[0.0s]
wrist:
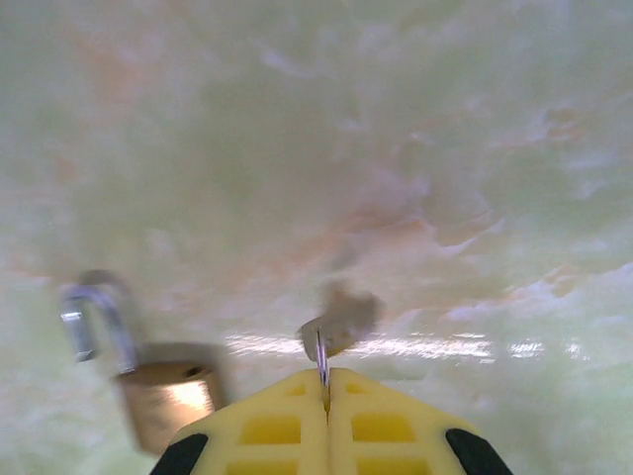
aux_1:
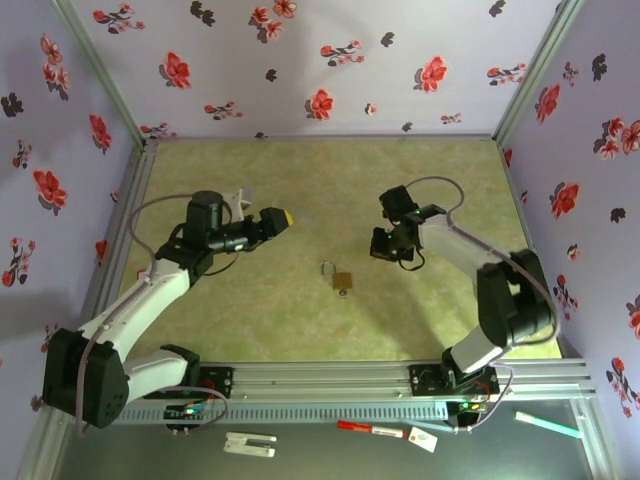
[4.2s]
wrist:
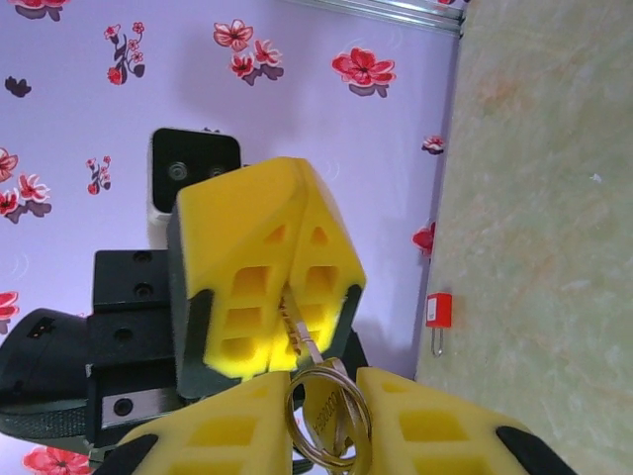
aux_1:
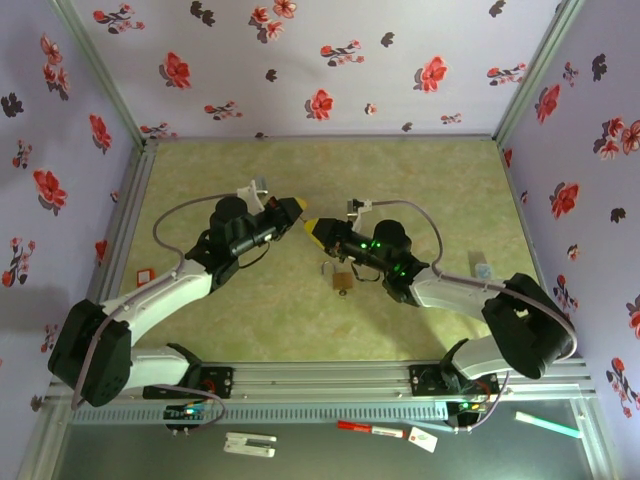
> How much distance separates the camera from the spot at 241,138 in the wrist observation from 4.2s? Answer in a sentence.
Its depth is about 68.4 centimeters.
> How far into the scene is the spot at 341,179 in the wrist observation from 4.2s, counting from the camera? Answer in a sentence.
Its depth is about 70.1 centimeters.
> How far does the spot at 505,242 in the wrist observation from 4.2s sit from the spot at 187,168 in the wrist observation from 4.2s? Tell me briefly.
Approximately 36.1 centimeters.
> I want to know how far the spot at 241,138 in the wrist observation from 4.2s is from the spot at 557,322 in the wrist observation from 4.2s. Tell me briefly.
Straight line: 55.4 centimeters.
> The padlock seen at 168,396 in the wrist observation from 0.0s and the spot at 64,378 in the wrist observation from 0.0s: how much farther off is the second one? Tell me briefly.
Looks like 4.2 centimeters.
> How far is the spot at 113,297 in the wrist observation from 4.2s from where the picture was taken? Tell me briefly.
13.7 centimeters from the camera.
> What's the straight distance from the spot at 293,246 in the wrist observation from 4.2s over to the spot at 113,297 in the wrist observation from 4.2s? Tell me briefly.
Straight line: 8.0 centimeters.
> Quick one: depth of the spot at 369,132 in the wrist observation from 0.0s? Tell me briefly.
Around 12.8 centimeters.
